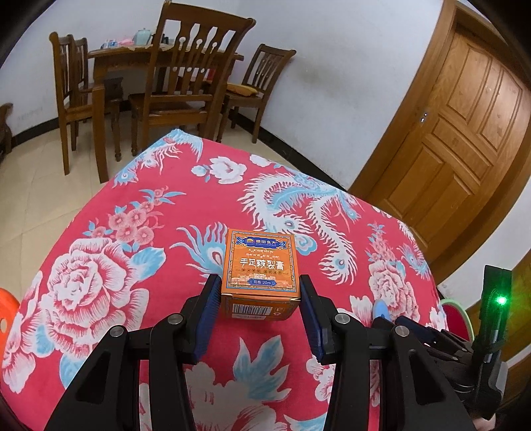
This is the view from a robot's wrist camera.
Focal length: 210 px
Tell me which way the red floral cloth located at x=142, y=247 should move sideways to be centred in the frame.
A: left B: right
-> B
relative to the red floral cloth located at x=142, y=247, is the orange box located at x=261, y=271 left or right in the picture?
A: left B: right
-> B
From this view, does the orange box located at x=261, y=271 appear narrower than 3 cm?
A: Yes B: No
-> B
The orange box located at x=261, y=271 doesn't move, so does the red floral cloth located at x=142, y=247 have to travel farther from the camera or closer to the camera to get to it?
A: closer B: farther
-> A
